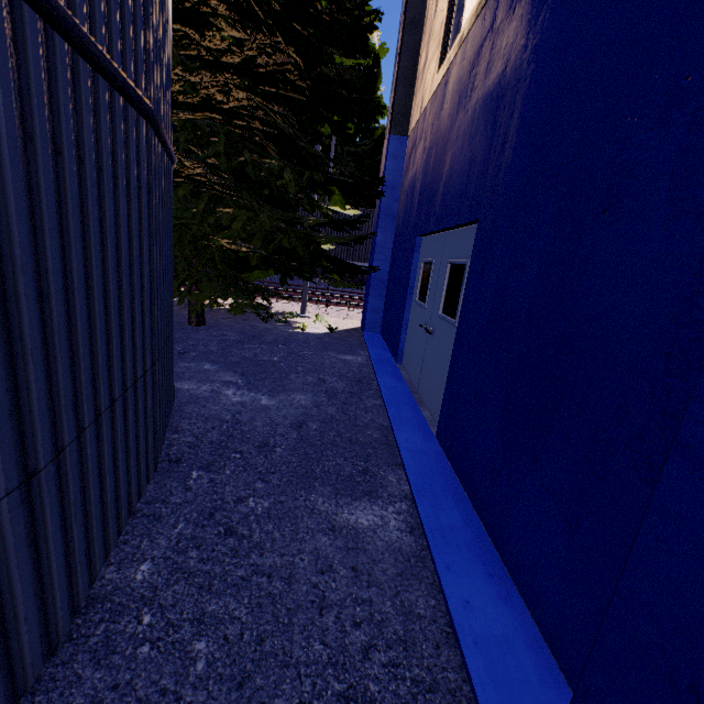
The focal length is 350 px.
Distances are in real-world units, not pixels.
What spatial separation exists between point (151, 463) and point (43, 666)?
56.7 inches

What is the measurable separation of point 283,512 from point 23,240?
2.35 m

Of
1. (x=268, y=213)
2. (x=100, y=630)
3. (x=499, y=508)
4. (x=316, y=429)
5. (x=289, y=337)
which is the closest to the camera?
(x=100, y=630)

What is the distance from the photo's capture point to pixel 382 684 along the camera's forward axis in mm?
1735

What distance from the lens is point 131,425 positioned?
2.46m

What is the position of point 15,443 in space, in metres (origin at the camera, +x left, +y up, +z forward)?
(1.30, -0.35, 1.36)

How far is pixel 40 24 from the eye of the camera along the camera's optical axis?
1.32 metres

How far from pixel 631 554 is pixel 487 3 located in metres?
5.57

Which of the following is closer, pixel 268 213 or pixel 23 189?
pixel 23 189

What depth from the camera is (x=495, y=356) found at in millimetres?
2943

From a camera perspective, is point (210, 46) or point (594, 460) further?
point (210, 46)

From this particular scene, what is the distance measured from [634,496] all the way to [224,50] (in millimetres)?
6182

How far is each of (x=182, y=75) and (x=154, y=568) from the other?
6.46 metres

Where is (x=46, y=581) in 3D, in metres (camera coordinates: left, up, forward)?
(1.39, -1.04, 1.60)

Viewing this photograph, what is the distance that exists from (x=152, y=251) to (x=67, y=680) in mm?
2498

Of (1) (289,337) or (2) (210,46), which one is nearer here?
(2) (210,46)

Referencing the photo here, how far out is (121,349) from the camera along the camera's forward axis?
7.29 ft

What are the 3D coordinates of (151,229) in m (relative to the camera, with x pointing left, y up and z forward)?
(1.48, 0.91, 2.60)

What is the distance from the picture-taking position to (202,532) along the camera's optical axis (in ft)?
8.21

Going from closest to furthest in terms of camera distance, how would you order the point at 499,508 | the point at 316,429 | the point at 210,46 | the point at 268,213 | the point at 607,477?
the point at 607,477, the point at 499,508, the point at 316,429, the point at 210,46, the point at 268,213

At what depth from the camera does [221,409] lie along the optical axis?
438cm

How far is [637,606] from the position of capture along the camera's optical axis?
936mm

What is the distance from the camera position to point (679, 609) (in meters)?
0.83
